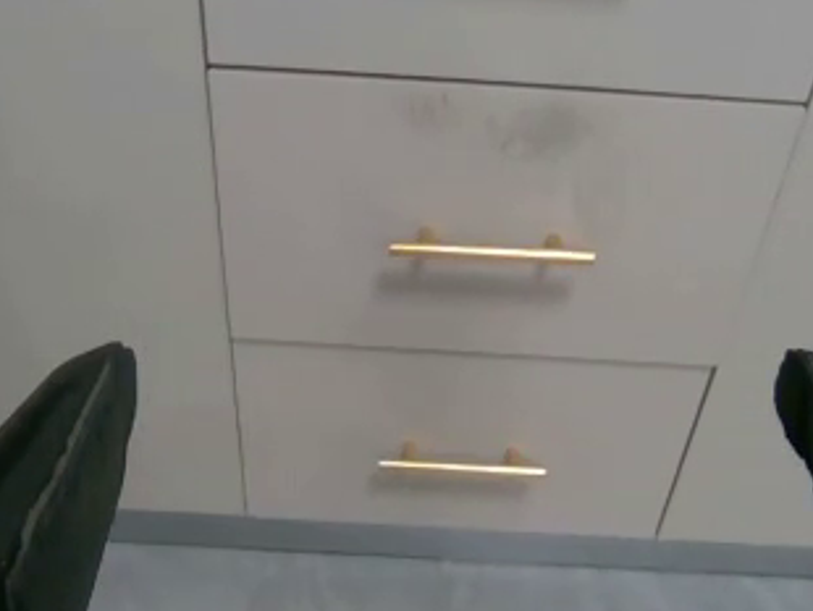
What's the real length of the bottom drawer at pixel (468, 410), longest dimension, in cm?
Roughly 40.5 centimetres
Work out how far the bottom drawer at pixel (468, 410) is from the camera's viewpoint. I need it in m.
Roughly 0.763 metres
